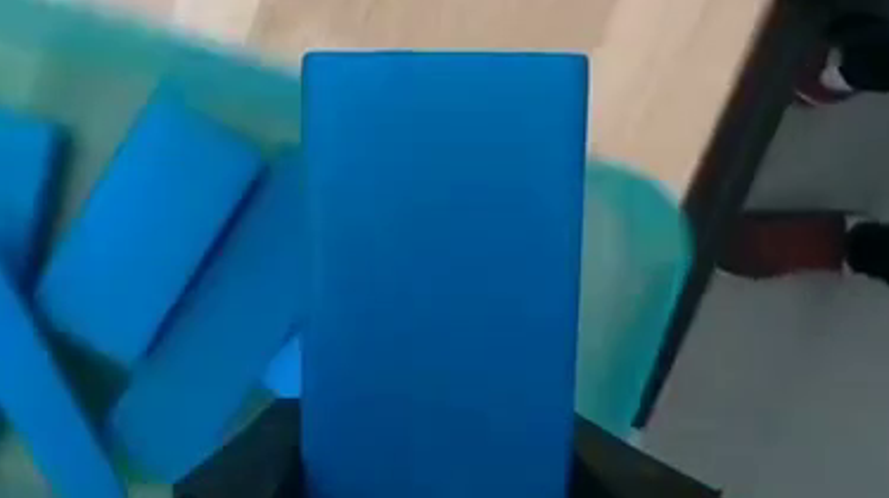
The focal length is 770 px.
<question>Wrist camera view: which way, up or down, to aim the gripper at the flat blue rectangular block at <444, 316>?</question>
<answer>The gripper should go up.</answer>
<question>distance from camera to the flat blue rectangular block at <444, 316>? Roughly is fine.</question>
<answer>It's roughly 3 inches from the lens.</answer>
